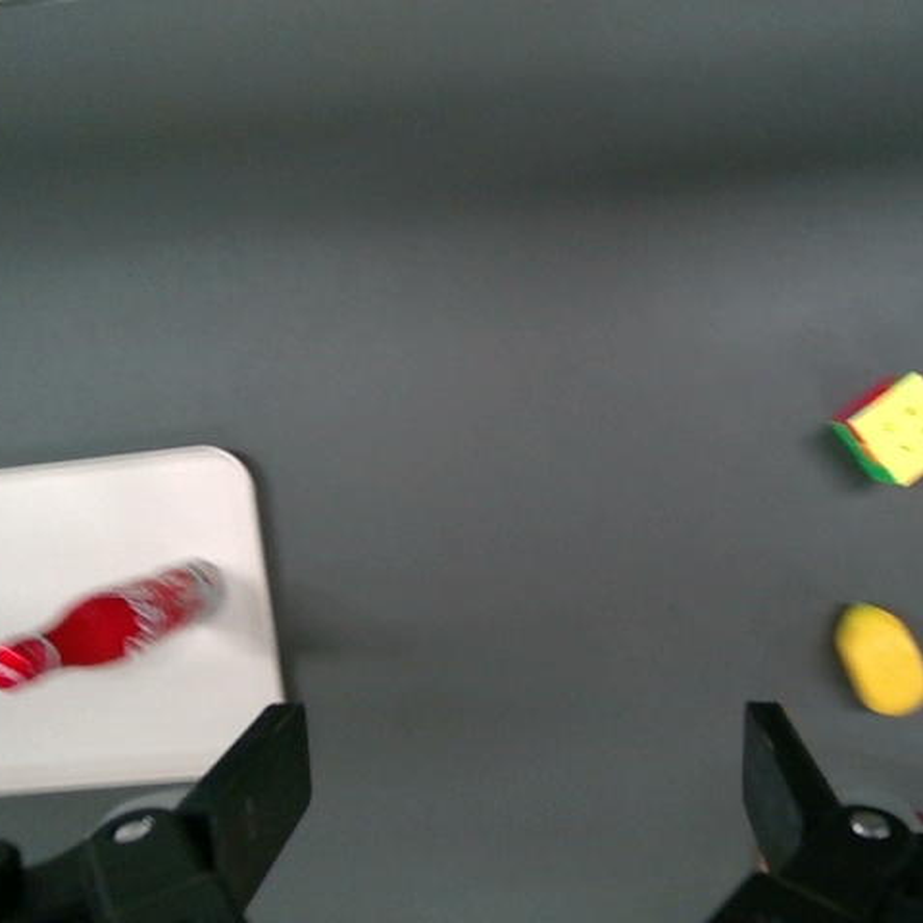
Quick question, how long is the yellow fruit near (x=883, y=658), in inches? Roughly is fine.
About 3 inches
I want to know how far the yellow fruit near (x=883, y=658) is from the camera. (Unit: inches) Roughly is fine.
About 21 inches
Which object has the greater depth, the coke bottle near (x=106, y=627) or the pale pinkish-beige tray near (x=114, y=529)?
The pale pinkish-beige tray
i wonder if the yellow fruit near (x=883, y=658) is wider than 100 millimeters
No
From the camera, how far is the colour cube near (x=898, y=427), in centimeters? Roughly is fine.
About 50 centimeters
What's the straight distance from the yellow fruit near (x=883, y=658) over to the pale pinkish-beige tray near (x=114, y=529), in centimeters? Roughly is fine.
About 61 centimeters
